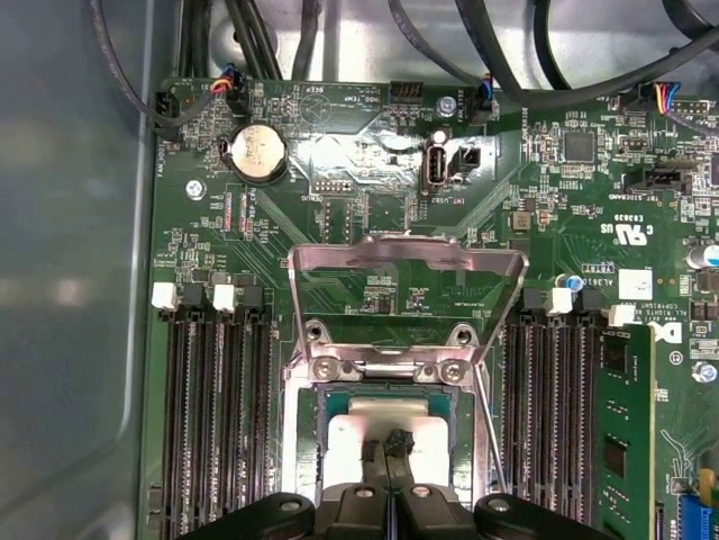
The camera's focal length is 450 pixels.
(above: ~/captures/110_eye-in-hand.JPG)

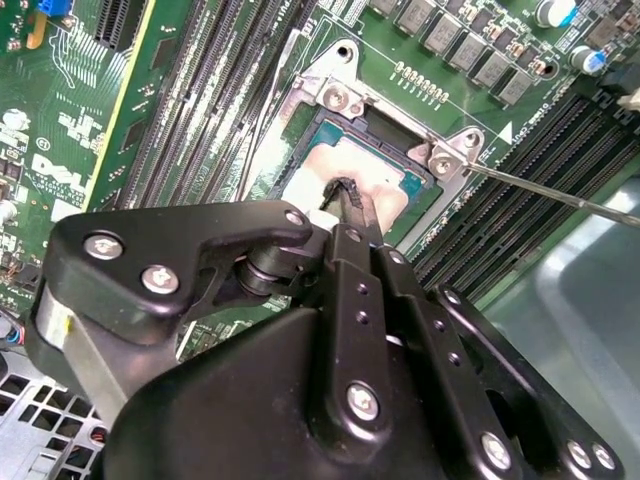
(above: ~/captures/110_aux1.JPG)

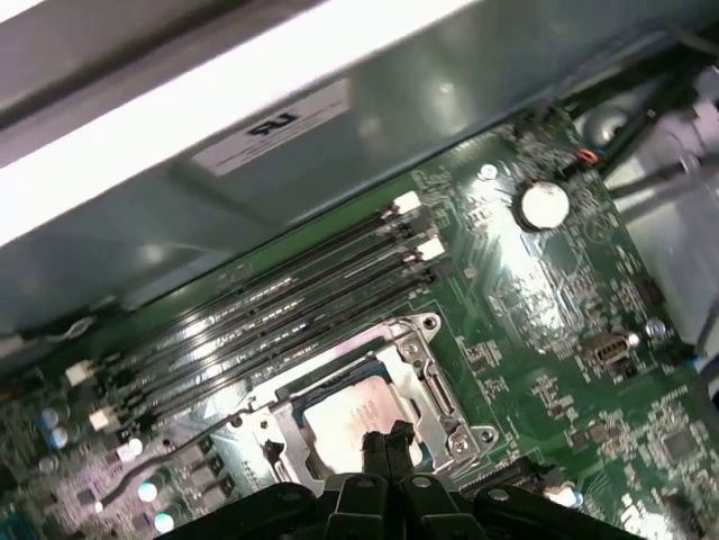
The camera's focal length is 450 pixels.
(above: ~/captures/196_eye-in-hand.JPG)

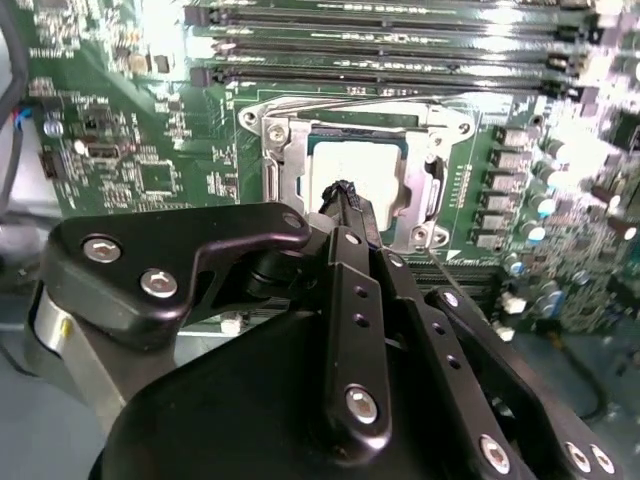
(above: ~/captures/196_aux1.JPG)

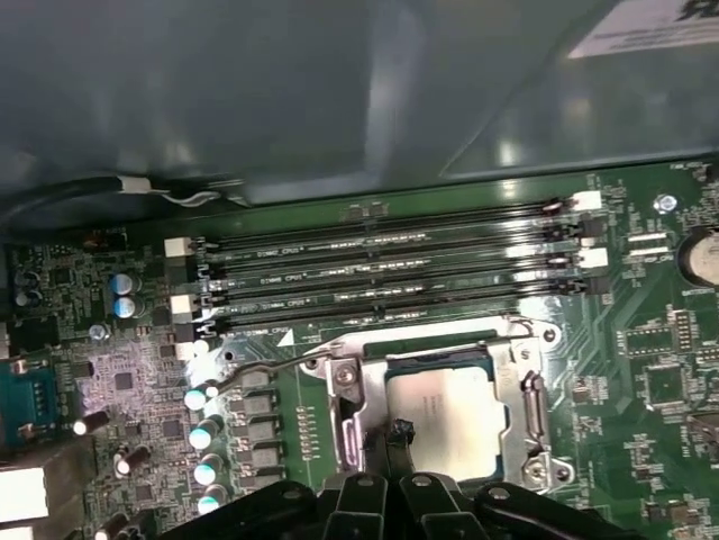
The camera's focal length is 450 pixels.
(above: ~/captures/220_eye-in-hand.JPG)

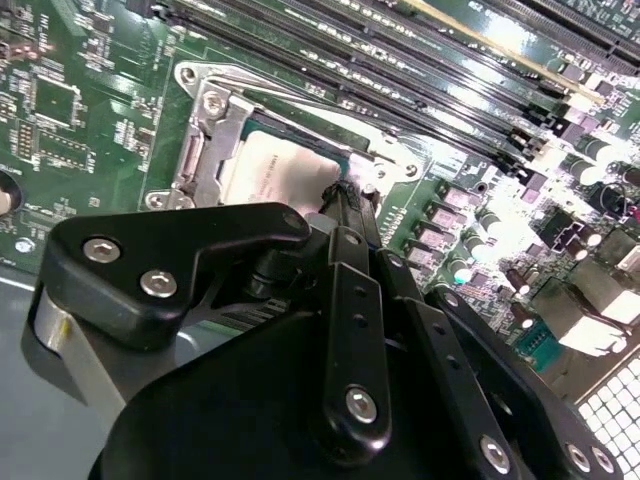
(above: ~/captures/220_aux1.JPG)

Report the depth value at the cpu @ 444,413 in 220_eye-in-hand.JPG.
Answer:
16.9 cm.
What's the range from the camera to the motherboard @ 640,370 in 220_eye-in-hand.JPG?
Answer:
17.8 cm.
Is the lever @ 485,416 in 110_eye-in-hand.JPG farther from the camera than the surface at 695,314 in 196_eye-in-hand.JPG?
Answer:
Nope.
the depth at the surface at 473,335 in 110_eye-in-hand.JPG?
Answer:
16.7 cm.
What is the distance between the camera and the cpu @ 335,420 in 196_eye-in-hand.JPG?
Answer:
18.7 cm.
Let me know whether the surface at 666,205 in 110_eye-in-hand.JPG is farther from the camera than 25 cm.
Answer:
Nope.
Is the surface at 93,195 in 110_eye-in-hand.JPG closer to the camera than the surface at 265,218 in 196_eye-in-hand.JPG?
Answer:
Yep.
